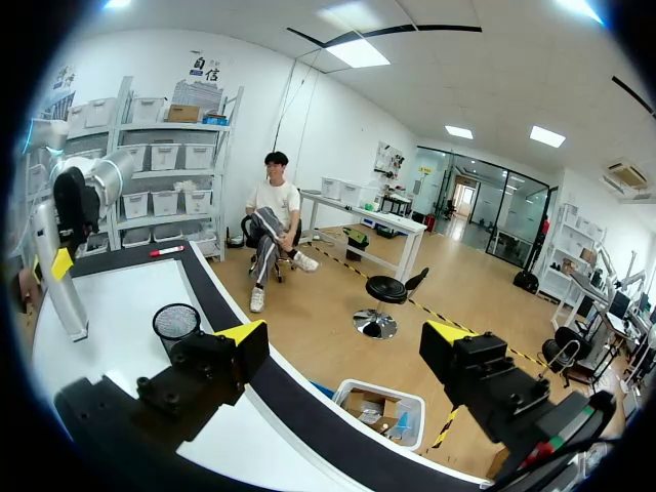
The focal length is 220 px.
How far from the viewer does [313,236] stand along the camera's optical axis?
3.294m

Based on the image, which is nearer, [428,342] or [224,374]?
[224,374]

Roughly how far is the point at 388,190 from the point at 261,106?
3.646 m

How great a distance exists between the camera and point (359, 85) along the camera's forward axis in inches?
117.52

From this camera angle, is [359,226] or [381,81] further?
[359,226]

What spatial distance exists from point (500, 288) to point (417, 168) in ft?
13.708

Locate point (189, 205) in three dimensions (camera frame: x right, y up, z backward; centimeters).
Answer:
(-138.7, 37.3, -159.9)

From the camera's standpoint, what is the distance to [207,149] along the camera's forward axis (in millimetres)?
1518

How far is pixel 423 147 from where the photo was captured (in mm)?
5561

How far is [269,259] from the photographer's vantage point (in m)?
1.622

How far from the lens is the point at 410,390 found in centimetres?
109.1

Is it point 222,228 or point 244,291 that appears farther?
point 222,228

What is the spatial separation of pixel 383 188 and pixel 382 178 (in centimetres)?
23.1

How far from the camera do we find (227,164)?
1.688 m

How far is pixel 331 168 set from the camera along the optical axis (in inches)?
137.09

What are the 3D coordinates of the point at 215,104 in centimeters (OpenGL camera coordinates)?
(-134.6, 153.3, -166.0)

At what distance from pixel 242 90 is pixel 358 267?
2.399m

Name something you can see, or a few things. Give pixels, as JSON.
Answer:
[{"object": "small black mesh cup", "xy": [176, 323]}, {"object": "probe", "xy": [65, 282]}]
